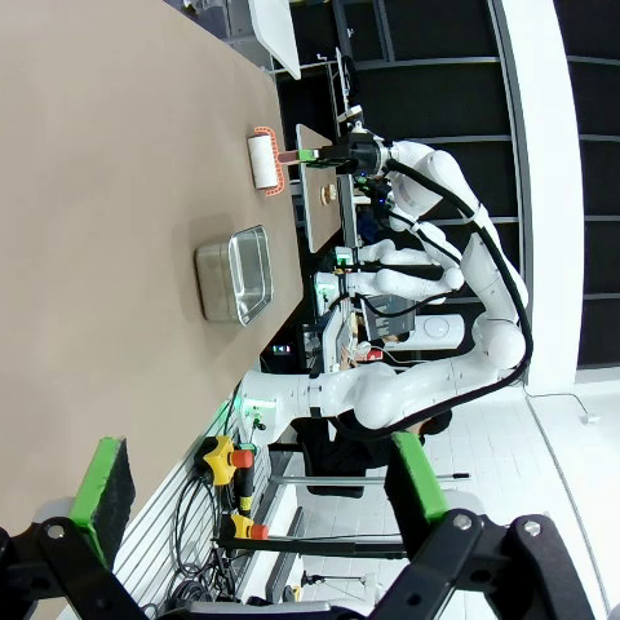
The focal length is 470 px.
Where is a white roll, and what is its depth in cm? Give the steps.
Location: (264, 167)
Endpoints: (259, 136), (268, 187)
Size in pixels = sqrt((268 - 259)^2 + (187 - 136)^2) = 52 px
Actual size: about 10.4 cm
Depth = focal length * actual size / size in pixels = 470 * 10.4 / 52 = 94.0 cm
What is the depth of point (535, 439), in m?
3.274
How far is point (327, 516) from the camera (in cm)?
279.4
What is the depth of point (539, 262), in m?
3.770
